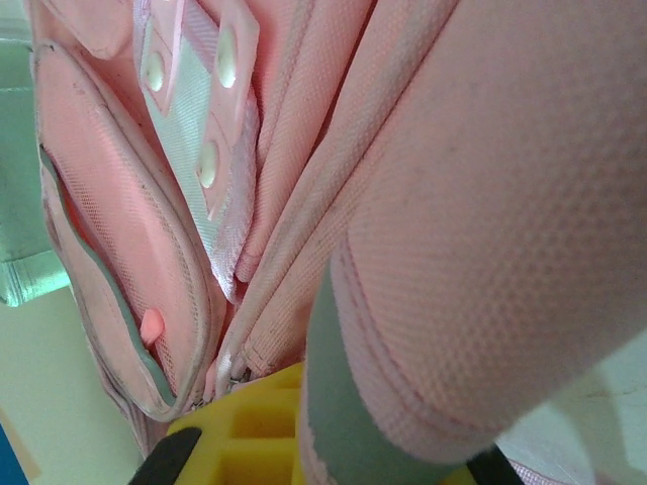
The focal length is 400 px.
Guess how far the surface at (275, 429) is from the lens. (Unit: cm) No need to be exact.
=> About 7 cm.
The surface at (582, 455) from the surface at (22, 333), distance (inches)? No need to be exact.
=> About 27 in.
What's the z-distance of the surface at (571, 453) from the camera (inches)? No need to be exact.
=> About 6 in.
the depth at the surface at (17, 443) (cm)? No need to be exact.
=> About 55 cm.
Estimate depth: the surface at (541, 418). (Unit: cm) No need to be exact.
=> About 16 cm.
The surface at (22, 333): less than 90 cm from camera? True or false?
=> True.
